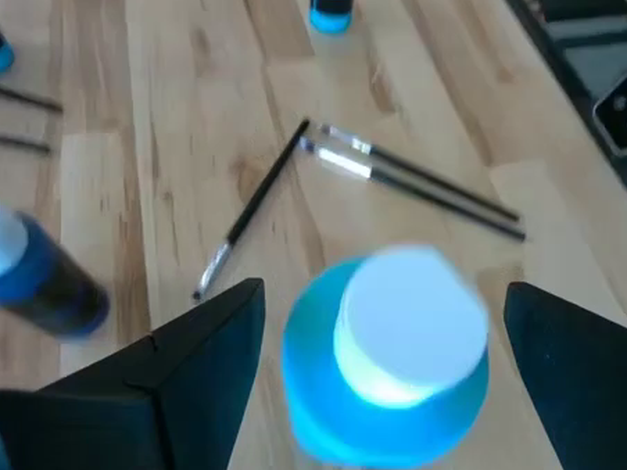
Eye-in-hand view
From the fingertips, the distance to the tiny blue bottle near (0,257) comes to 5.5 inches.
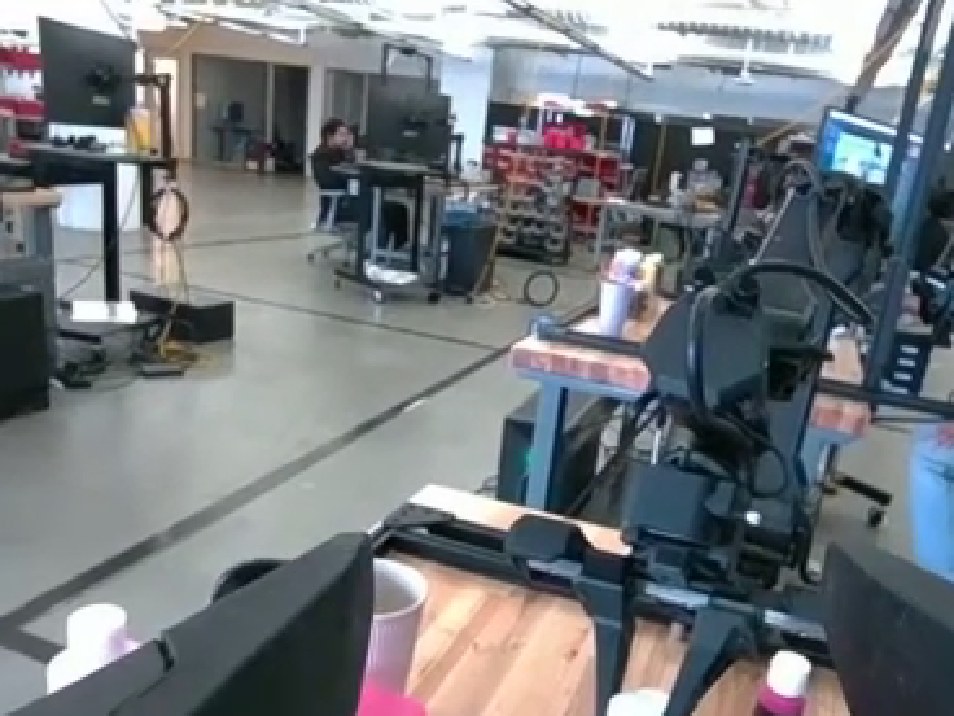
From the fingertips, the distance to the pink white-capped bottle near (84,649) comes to 15.9 inches.
